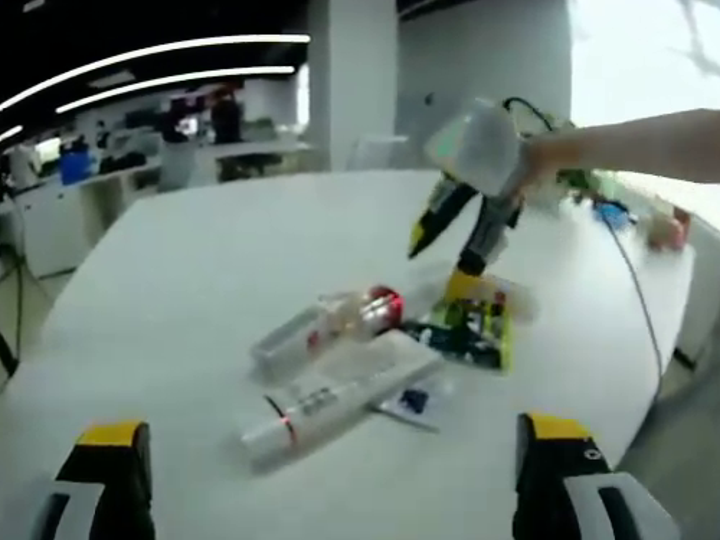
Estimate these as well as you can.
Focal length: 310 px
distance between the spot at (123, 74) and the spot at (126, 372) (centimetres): 502
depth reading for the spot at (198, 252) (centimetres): 48
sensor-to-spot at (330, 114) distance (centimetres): 264
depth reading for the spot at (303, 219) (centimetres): 64
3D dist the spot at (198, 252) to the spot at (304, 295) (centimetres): 24
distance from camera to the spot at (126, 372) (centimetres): 23
